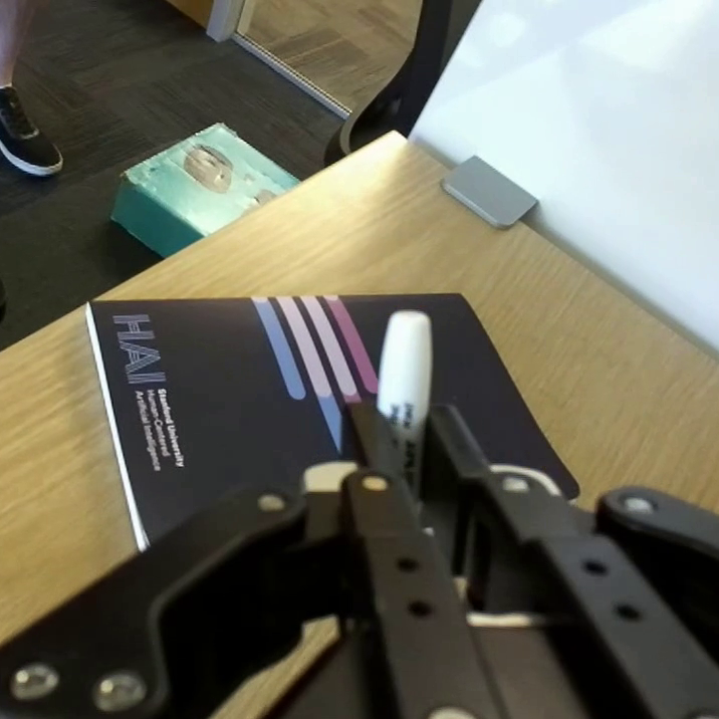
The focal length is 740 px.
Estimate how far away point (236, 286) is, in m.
0.376
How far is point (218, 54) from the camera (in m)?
2.104
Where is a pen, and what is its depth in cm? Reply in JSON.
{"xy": [405, 352], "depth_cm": 16.3}
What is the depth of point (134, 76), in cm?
190.4
